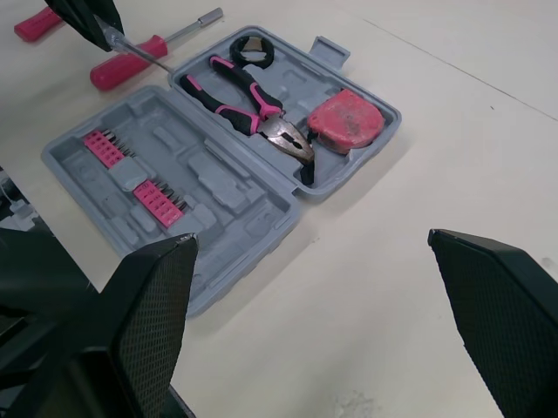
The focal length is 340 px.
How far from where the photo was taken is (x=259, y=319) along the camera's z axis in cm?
24.5

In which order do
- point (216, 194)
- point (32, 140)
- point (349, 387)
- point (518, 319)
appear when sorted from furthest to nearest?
point (32, 140), point (216, 194), point (349, 387), point (518, 319)

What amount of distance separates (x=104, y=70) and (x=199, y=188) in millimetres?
184

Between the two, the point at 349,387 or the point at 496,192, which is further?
the point at 496,192

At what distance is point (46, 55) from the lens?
40.0cm

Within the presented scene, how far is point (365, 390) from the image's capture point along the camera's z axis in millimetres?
221

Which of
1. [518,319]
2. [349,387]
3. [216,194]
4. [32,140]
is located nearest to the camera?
[518,319]

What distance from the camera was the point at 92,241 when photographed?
27.6 centimetres

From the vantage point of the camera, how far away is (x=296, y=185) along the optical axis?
0.916ft

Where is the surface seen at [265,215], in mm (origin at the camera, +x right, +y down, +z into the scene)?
(-14, 2, 273)

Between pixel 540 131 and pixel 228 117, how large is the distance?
0.974 feet

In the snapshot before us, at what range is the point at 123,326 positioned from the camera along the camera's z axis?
2.30 inches

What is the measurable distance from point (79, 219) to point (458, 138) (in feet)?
1.14

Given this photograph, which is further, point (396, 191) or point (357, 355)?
point (396, 191)

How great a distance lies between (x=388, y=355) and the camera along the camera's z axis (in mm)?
231

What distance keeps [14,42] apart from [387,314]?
519 millimetres

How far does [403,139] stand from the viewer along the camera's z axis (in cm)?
32.4

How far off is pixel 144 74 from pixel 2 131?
5.93 inches

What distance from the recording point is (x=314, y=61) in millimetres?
343

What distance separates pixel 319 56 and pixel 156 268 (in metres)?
0.33

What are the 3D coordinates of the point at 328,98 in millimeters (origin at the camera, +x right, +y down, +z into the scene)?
(43, -107, 322)

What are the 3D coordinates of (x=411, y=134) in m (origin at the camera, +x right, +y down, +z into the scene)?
(0.123, -0.075, 0.328)

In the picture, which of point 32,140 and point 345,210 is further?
point 32,140
